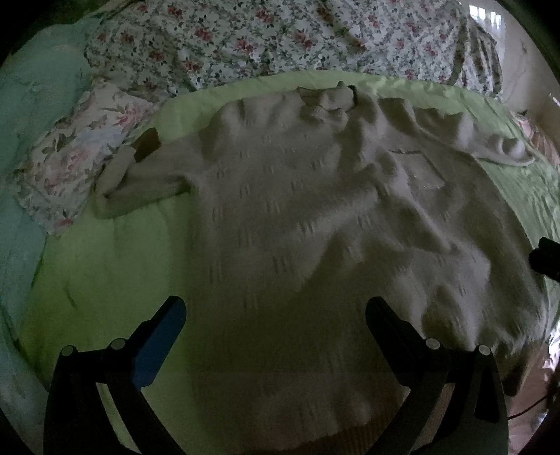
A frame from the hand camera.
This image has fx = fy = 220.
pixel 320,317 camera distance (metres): 0.162
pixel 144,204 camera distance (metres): 0.272
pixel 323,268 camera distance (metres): 0.186
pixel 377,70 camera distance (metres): 0.424
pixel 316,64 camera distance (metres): 0.425
